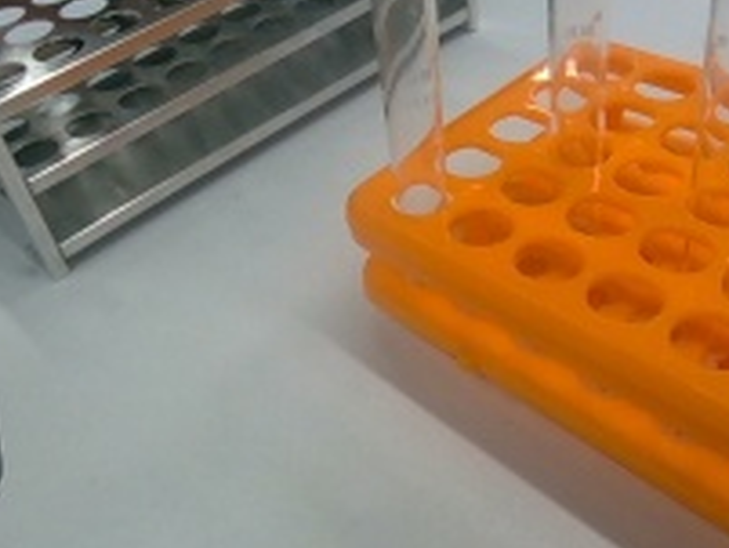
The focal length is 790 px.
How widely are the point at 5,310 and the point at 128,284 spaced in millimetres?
47

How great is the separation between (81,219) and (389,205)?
0.132 m

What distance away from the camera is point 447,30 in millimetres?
396

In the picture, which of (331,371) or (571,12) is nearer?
(571,12)

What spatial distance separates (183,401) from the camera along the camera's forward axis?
0.247 m

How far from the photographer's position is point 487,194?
0.228 metres

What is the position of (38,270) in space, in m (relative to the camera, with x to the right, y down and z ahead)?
(-0.129, -0.001, 0.305)

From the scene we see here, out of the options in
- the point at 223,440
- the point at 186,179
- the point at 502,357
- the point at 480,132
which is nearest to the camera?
the point at 502,357

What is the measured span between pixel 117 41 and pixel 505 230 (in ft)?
0.501

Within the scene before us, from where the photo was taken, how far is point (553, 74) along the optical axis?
0.218 metres

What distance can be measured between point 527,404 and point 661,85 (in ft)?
0.404

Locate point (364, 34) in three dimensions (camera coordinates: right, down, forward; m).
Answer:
(-0.001, -0.108, 0.366)

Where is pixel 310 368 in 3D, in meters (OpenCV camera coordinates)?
(-0.018, 0.030, 0.251)

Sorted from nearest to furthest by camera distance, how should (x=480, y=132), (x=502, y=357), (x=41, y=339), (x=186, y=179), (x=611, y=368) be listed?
(x=611, y=368)
(x=502, y=357)
(x=480, y=132)
(x=41, y=339)
(x=186, y=179)

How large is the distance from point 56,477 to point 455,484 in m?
0.119

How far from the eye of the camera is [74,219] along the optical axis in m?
0.295

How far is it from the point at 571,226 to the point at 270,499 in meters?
0.113

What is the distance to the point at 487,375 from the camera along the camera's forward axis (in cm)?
22.3

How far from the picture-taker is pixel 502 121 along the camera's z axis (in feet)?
0.849

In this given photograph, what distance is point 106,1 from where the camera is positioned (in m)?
0.303

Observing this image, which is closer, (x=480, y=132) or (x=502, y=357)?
(x=502, y=357)

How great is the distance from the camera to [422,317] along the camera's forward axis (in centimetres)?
23.2

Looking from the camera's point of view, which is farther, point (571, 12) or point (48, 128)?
point (48, 128)
